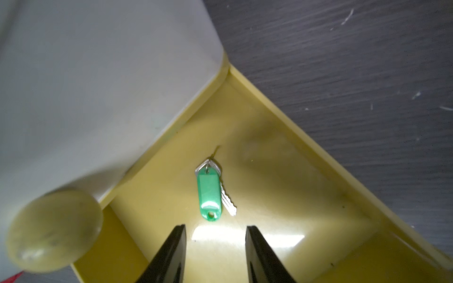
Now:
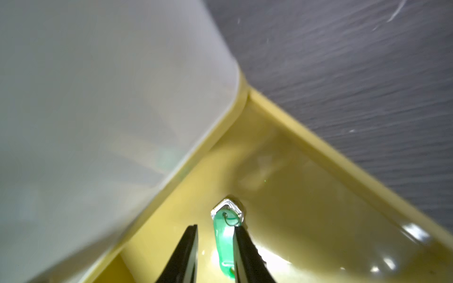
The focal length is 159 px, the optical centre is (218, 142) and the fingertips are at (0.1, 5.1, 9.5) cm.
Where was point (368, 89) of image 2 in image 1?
[321, 78]
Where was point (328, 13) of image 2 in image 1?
[300, 11]
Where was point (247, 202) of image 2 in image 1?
[224, 162]
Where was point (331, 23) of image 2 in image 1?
[301, 20]
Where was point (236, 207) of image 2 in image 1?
[216, 166]
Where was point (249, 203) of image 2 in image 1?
[226, 163]
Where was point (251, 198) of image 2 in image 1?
[228, 159]
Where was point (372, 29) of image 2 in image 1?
[330, 29]
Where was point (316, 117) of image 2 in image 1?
[282, 96]
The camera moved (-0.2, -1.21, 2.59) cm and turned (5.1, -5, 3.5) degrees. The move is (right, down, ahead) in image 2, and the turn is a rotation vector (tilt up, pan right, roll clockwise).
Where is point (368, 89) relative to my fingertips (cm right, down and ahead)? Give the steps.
In image 1: (321, 78)
Lens distortion: small
Without the rotation = (321, 78) rotated by (-5.1, 5, -3.5) degrees = (334, 84)
Disparity in x = 334 - 368 = -34 px
Pixels from centre = 334 - 218 = 116 px
Depth = (focal length × move right - pixels from centre × move ahead) / disparity = (159 × (-0.2) - 116 × 2.59) / (-34) = (-31.8 - 300.44) / (-34) = -332.24 / (-34) = 9.8 cm
Right of the camera ≈ 9.3 cm
Down from the camera ≈ -3.0 cm
Offset = (right, down, depth) - fingertips = (9.3, -3.0, 9.8) - (0.1, 5.1, 9.5) = (9.2, -8.1, 0.3) cm
Would the fingertips close on that exact spot? no
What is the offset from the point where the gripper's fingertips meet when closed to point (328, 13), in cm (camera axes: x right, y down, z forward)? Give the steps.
In image 1: (300, 11)
Lens distortion: small
Without the rotation = (300, 11) rotated by (-5.1, 5, -3.5) degrees = (304, 23)
Disparity in x = 304 - 328 = -24 px
Pixels from centre = 304 - 218 = 86 px
Depth = (focal length × move right - pixels from centre × move ahead) / disparity = (159 × (-0.2) - 86 × 2.59) / (-24) = (-31.8 - 222.74) / (-24) = -254.54 / (-24) = 10.6 cm
Right of the camera ≈ 7.4 cm
Down from the camera ≈ -8.1 cm
Offset = (right, down, depth) - fingertips = (7.4, -8.1, 10.6) - (0.1, 5.1, 9.5) = (7.3, -13.2, 1.1) cm
Would the fingertips close on that exact spot? no
